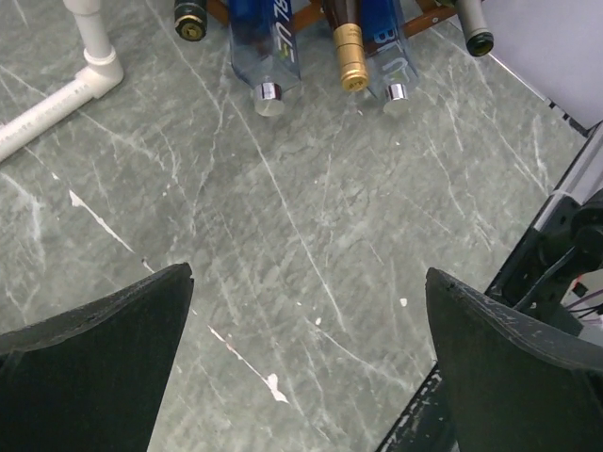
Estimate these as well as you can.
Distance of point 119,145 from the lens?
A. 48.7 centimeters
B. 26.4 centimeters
A

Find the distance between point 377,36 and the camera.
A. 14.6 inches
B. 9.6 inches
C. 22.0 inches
C

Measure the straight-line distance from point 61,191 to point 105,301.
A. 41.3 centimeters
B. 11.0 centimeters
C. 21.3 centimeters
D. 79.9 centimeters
A

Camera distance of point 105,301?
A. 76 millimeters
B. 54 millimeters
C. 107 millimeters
C

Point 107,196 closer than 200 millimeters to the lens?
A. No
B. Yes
A

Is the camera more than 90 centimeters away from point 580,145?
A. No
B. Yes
A

